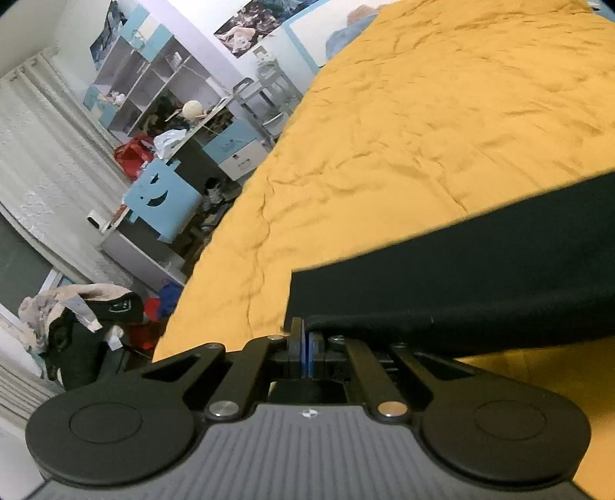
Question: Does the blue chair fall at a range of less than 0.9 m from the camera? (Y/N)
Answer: N.

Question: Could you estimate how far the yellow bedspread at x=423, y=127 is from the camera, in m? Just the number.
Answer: 0.50

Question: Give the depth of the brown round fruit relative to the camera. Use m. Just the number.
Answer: No brown round fruit in view.

